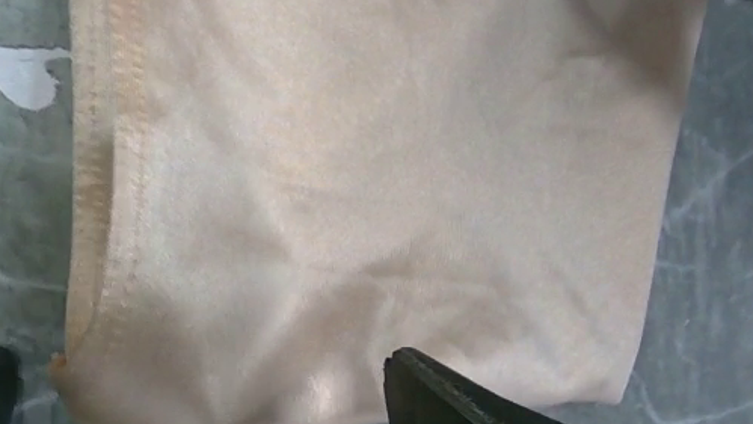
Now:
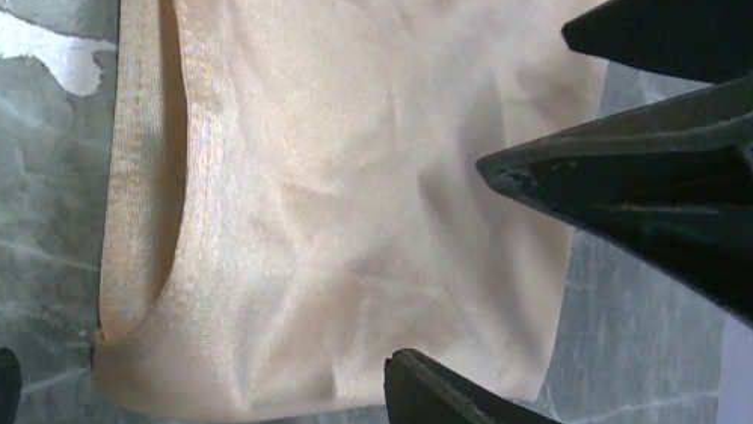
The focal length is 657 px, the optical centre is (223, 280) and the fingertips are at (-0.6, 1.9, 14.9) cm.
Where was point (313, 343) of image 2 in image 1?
[315, 355]
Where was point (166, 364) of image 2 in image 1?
[120, 393]
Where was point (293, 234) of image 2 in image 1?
[291, 238]
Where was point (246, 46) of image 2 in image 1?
[222, 37]
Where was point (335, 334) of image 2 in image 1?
[345, 344]
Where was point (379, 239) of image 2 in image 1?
[404, 234]
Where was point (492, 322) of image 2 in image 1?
[556, 317]
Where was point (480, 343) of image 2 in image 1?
[540, 342]
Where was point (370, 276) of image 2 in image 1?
[392, 277]
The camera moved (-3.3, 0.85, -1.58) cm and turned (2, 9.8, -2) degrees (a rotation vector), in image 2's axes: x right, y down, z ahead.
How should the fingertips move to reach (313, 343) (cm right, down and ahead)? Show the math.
Same point in image 1: (315, 355)
Lens distortion: small
With the camera's turn undone = (315, 355) rotated by (-2, -9.8, 2) degrees = (199, 379)
Parallax in x = 199 - 313 = -114 px
Pixels from centre = 199 - 223 = -24 px
Depth = (focal length * move right - pixels from centre * move ahead) / parallax = (657 * (-3.3) - (-24) * (-1.58)) / (-114) = (-2168.1 - 37.92) / (-114) = -2206.02 / (-114) = 19.4 cm
Right of the camera = (x - centre x) * depth / focal length = (313 - 223) * 19.4 / 657 = 2.7 cm
Down from the camera = (y - centre y) * depth / focal length = (343 - 280) * 19.4 / 657 = 1.9 cm
From the fingertips = (right, down, depth) - fingertips = (2.7, 1.9, 19.4) - (-0.6, 1.9, 14.9) = (3.3, 0.0, 4.5) cm
Is that point where the fingertips would close? no
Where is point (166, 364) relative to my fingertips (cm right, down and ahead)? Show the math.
Same point in image 1: (120, 393)
Lens distortion: small
With the camera's turn undone = (120, 393) rotated by (-2, -9.8, 2) degrees = (-5, 416)
Parallax in x = -5 - 166 = -171 px
Pixels from centre = -5 - 223 = -228 px
Depth = (focal length * move right - pixels from centre * move ahead) / parallax = (657 * (-3.3) - (-228) * (-1.58)) / (-171) = (-2168.1 - 360.24) / (-171) = -2528.34 / (-171) = 14.8 cm
Right of the camera = (x - centre x) * depth / focal length = (166 - 223) * 14.8 / 657 = -1.3 cm
Down from the camera = (y - centre y) * depth / focal length = (364 - 280) * 14.8 / 657 = 1.9 cm
From the fingertips = (right, down, depth) - fingertips = (-1.3, 1.9, 14.8) - (-0.6, 1.9, 14.9) = (-0.7, 0.0, -0.1) cm
Is that point where the fingertips would close? yes
